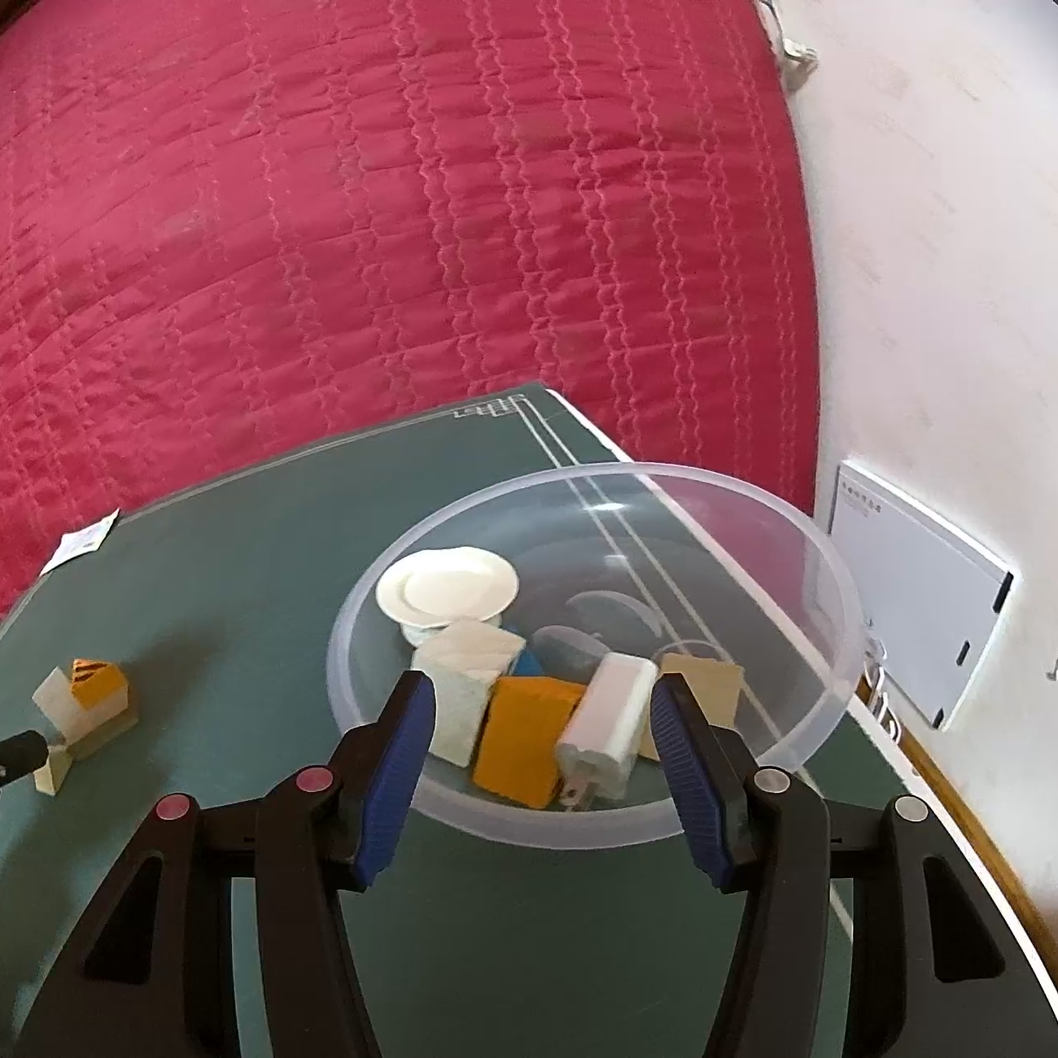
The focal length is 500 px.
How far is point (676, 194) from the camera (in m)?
0.559
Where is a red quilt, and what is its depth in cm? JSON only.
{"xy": [196, 240], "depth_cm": 44.7}
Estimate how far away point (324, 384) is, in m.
0.594
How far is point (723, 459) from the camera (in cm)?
77.2
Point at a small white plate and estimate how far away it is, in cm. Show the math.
Position in the image: (426, 589)
Endpoints: (376, 592), (518, 582)
Size in pixels = sqrt((518 - 376)^2 + (592 - 582)^2) = 142 px
True size: about 6.7 cm
Depth = focal length * true size / size in pixels = 500 * 6.7 / 142 = 23.6 cm
